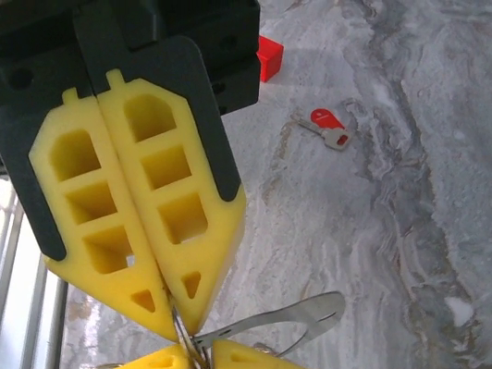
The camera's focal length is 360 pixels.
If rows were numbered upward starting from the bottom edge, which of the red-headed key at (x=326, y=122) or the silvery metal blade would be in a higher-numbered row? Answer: the red-headed key
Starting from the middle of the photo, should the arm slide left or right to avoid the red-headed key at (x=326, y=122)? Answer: left
